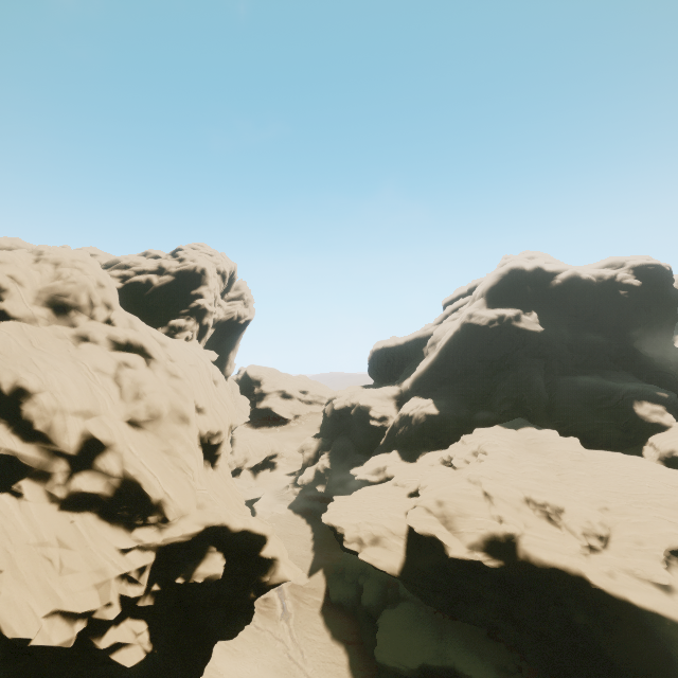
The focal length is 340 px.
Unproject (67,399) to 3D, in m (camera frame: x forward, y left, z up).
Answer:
(23.55, 18.87, -4.23)

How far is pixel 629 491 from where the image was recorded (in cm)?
3222

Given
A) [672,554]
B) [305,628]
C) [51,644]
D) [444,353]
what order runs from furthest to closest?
[444,353] → [305,628] → [672,554] → [51,644]

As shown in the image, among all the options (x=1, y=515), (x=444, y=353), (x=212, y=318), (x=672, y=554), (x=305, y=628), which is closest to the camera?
(x=1, y=515)

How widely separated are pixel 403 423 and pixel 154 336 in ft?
138

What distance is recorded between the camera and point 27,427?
21812 millimetres

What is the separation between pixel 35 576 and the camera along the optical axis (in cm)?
1744

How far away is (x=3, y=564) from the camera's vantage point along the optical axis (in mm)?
17000

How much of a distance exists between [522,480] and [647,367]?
139ft

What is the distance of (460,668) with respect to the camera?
100 feet

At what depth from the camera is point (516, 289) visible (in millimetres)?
70125

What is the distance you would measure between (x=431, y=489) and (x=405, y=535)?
632 cm

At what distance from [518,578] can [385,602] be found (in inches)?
835

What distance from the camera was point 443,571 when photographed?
2966 centimetres

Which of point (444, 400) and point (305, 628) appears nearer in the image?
point (305, 628)

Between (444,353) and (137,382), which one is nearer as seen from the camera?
(137,382)

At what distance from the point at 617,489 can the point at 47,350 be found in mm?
52210

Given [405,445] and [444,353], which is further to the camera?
[444,353]

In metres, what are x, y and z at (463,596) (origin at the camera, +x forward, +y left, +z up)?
(28.84, -10.59, -21.95)

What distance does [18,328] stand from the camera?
91.1ft

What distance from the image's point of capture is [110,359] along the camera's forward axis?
28.8 meters

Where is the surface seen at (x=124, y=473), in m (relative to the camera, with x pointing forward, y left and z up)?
(23.09, 14.61, -9.13)

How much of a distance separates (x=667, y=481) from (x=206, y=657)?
144 feet
